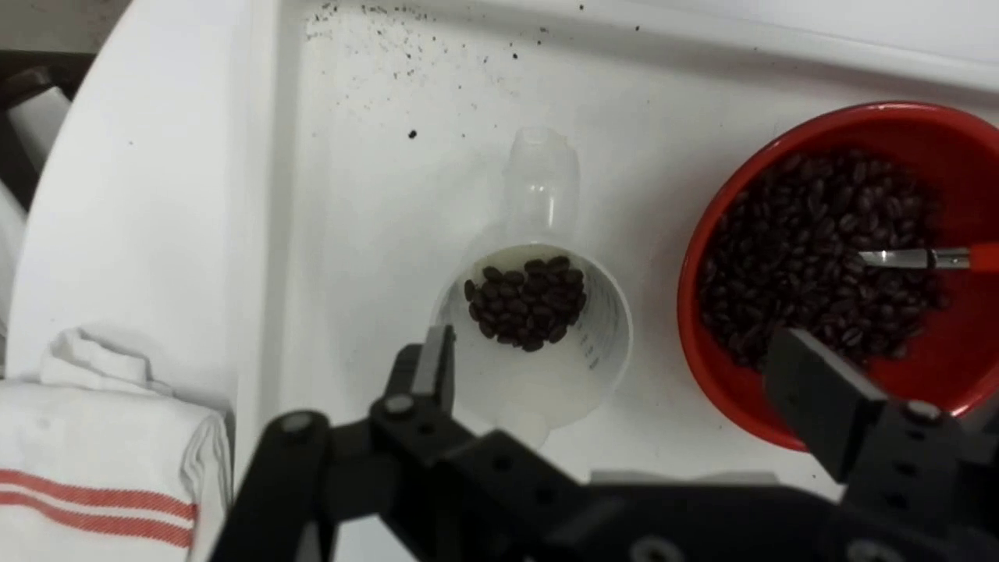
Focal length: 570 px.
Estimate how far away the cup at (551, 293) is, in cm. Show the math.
Physical size ≈ 9.5 cm
Edges: (465, 252), (632, 331)
Size in pixels = √((632 - 465)² + (331 - 252)²) = 185 px
Depth = focal length · physical size / size in pixels = 570 · 9.5 / 185 = 29.3 cm
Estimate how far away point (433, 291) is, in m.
0.313
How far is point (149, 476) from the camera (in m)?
0.322
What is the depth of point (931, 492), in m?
0.088
